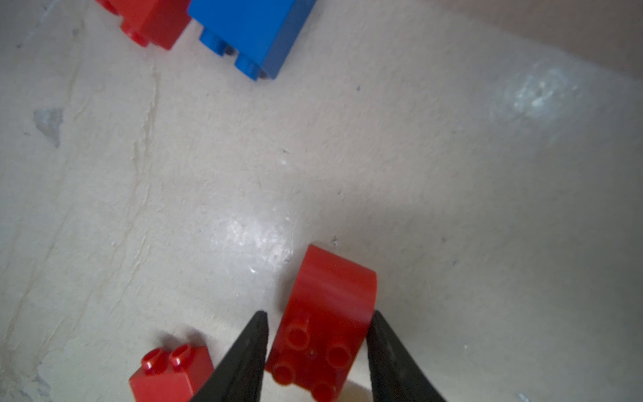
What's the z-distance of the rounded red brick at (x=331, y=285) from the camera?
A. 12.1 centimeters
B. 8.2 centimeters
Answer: B.
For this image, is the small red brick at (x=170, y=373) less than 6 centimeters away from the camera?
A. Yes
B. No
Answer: B.
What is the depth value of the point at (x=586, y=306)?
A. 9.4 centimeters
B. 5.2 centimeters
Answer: A.
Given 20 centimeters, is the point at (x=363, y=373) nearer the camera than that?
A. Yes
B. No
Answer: A.
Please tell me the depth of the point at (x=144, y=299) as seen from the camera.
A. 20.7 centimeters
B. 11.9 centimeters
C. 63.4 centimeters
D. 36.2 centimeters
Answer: B.
